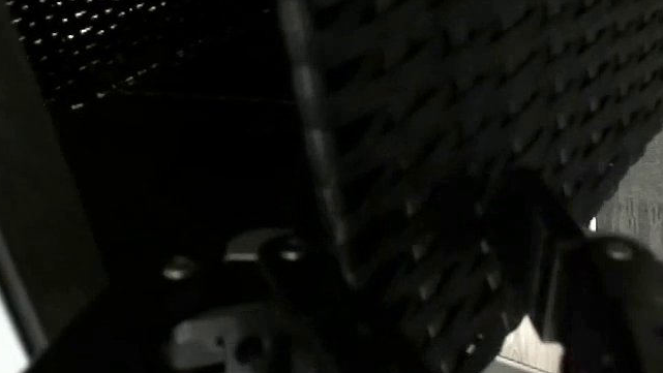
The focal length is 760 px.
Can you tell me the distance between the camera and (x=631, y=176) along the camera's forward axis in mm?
1454

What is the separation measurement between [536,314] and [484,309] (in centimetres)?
2.9

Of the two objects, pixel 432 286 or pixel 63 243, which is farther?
pixel 432 286

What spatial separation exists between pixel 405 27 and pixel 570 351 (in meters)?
0.064

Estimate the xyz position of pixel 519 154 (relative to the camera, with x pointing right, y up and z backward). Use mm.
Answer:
(45, 8, -184)

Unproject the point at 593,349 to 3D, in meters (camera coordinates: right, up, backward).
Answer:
(0.040, -0.025, -0.122)

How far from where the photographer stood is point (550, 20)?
0.187 meters

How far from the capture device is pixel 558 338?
14.4cm

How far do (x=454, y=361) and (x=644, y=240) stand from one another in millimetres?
1449

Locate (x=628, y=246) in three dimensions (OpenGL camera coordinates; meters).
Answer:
(0.050, -0.010, -0.134)

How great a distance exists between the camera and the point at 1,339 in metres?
0.129

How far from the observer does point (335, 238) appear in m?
0.131

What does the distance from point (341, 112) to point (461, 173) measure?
48mm

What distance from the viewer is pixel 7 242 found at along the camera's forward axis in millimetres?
121

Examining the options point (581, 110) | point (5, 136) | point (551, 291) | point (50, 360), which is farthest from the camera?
point (581, 110)

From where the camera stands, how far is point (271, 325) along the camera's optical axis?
0.118m

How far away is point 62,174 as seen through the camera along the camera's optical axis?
0.416ft

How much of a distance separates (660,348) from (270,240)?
2.41 inches

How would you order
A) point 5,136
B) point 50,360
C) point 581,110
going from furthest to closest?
point 581,110, point 5,136, point 50,360

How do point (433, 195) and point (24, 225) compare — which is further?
point (433, 195)

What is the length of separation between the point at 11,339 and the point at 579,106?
6.08 inches

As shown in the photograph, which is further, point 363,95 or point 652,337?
point 363,95

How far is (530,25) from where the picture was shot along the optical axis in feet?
0.582
